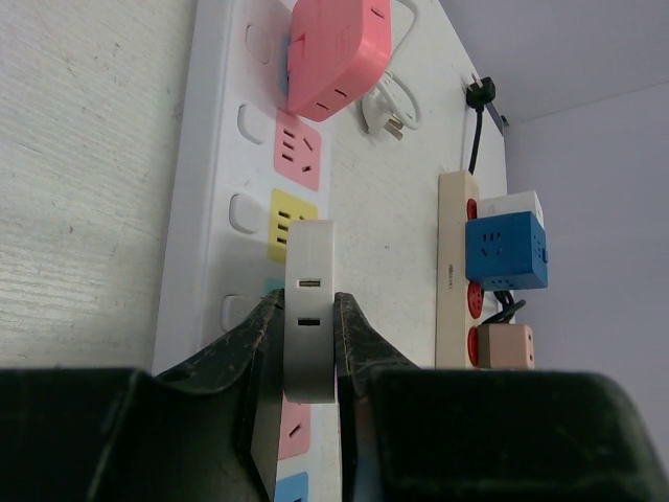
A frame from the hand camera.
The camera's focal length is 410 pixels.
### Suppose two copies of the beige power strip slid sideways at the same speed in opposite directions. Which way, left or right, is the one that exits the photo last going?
left

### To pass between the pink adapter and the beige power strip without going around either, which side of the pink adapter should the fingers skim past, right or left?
right

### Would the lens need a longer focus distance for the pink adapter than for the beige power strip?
no

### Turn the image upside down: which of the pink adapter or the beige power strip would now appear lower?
the pink adapter

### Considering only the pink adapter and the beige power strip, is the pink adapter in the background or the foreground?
the foreground

